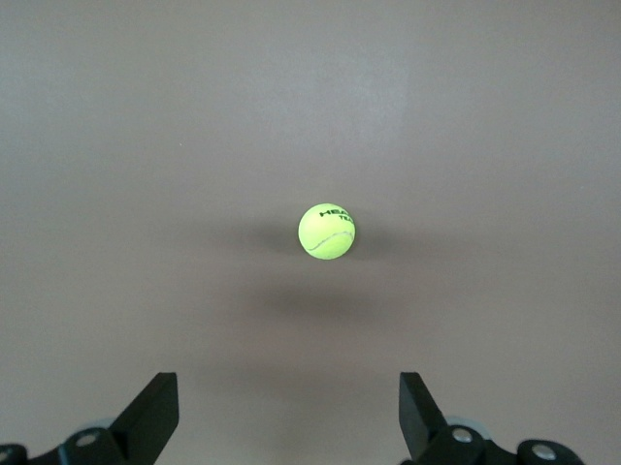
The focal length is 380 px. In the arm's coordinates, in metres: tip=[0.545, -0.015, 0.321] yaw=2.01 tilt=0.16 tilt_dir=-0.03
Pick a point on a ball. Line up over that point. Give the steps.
Ball: at (327, 231)
Spot straight below the gripper: (320, 239)
Offset right in the picture ≈ 0.007 m
Offset up in the picture ≈ 0.009 m
Picture right, in the arm's axes = (cos(yaw), sin(yaw)) = (cos(2.01), sin(2.01)) = (-0.425, 0.905)
Picture up, in the arm's axes = (-sin(yaw), cos(yaw)) = (-0.905, -0.425)
Move = offset right · picture right + offset up · picture up = 0.007 · (-0.425, 0.905) + 0.009 · (-0.905, -0.425) = (-0.011, 0.003) m
New position = tip + move = (0.545, -0.015) + (-0.011, 0.003) = (0.534, -0.012) m
Length of the move = √((-0.011)² + 0.003²) = 0.011 m
Lined up before moving (within 0.02 m)? 0.011 < 0.02, so yes
